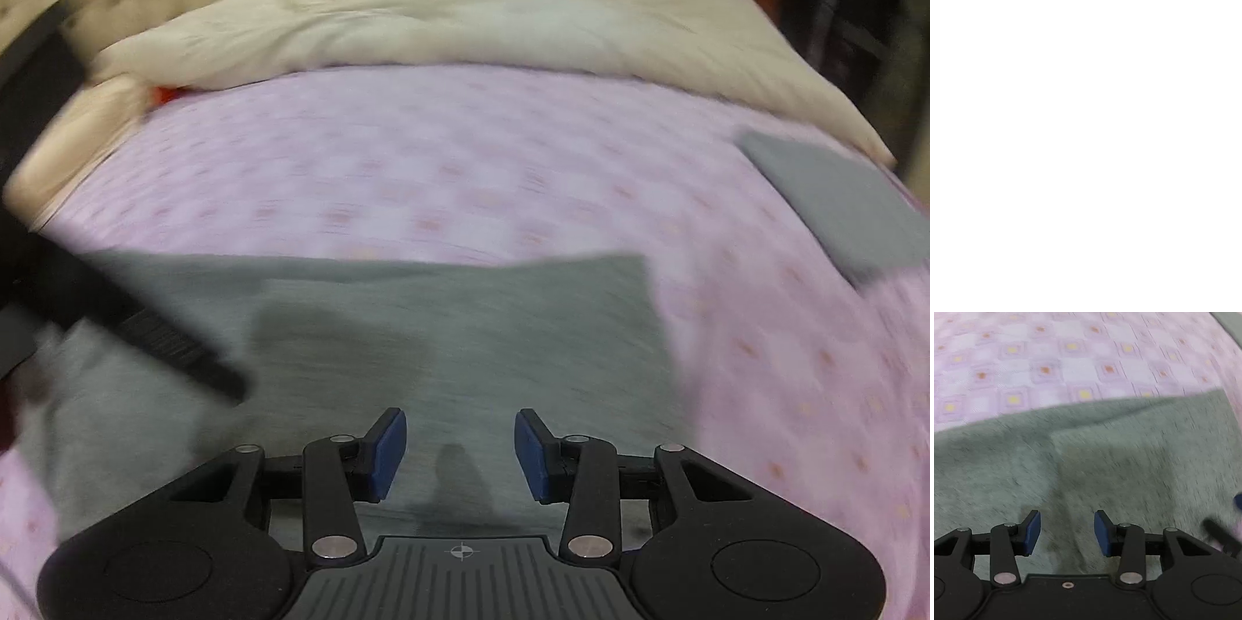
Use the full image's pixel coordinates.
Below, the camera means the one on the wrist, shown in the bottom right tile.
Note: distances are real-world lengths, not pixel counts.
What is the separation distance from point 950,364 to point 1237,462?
0.379 meters

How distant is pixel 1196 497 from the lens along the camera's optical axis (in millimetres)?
199

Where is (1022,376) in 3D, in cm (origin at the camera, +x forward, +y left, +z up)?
(21.3, 7.0, 9.8)

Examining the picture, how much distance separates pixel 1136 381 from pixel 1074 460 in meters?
0.127

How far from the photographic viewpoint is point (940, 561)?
5.9 cm

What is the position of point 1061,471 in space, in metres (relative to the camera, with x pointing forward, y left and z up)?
(0.186, 0.023, -0.005)

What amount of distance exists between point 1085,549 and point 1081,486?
2.09 inches

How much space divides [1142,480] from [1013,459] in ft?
0.386

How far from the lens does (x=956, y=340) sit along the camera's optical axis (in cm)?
22.0

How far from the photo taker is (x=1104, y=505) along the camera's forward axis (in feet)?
0.589

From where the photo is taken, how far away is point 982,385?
0.667ft

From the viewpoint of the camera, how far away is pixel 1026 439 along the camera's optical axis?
19.0 cm

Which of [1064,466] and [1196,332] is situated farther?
[1196,332]

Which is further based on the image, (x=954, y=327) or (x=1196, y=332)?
(x=1196, y=332)

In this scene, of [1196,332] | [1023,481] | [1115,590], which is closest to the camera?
[1115,590]

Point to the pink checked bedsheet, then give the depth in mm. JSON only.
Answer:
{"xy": [1038, 350], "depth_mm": 229}

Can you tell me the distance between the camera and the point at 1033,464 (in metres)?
0.186

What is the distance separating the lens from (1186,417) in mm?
223
